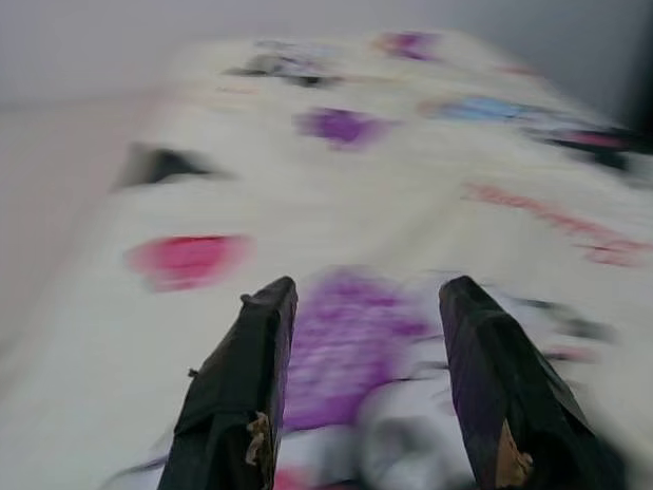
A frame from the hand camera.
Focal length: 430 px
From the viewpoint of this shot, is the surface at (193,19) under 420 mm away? No.
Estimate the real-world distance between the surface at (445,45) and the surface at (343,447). 813 mm.
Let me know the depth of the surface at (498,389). 71 mm.
